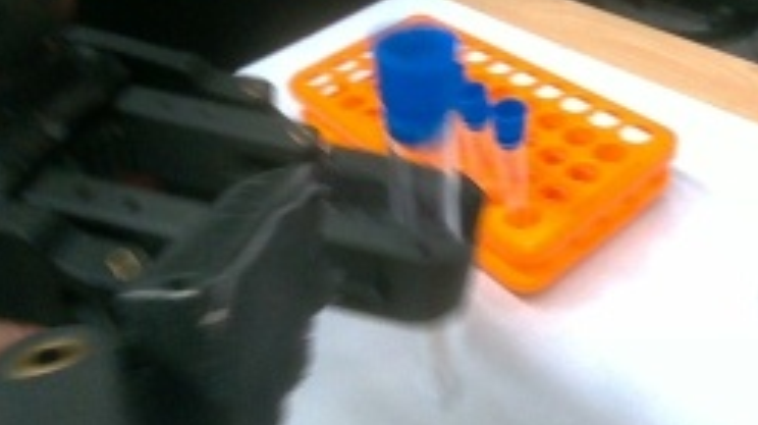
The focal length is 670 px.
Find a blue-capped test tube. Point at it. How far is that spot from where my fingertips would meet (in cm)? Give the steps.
Where the fingertips would meet: at (531, 224), depth ≈ 11.2 cm
Blue-capped test tube: at (414, 50), depth ≈ 12.0 cm
Ahead = object depth - fingertip depth = 12.0 - 11.2 = 0.8 cm
Right of the fingertips ≈ -2.0 cm
Down from the fingertips ≈ -3.1 cm
Distance = √(ahead² + right² + down²) = √(0.8² + (-2.0)² + (-3.1)²) = 3.8 cm
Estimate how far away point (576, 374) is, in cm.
31.5
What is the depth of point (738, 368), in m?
0.31
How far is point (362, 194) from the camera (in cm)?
16.4
